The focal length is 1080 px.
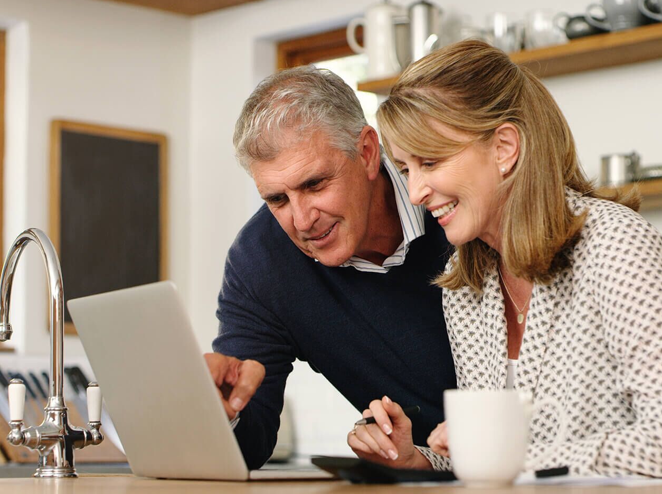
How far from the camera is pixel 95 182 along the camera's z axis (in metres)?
4.32

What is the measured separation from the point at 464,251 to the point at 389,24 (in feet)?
7.27

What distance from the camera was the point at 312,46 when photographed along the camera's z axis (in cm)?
448

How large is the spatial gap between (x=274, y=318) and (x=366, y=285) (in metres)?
0.19

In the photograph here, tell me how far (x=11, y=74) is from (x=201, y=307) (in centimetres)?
121

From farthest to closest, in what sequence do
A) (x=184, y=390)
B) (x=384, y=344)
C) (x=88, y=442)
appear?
(x=384, y=344), (x=88, y=442), (x=184, y=390)

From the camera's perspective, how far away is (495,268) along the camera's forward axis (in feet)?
5.72

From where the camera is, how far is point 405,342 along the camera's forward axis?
2013 millimetres

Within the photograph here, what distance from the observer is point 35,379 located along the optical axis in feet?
12.4

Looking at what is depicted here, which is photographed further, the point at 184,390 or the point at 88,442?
the point at 88,442

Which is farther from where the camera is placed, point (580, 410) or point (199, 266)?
point (199, 266)

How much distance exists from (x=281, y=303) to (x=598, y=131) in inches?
71.8

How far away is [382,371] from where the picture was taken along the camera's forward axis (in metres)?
2.06

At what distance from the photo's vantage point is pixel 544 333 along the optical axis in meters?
1.56

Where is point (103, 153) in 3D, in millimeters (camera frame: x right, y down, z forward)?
(-915, -375, 4329)

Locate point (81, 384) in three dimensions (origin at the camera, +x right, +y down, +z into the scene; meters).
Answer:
(-0.88, 0.49, 3.81)

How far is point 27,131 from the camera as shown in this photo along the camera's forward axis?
412cm

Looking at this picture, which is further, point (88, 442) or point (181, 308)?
point (88, 442)

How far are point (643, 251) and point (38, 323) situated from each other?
10.1 feet

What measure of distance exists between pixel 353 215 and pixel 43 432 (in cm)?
65

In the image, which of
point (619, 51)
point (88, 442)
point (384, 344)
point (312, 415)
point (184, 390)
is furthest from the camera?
point (312, 415)

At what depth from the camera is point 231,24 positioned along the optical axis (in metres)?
4.56

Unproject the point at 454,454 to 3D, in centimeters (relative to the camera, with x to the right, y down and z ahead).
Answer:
(13, 22, 114)
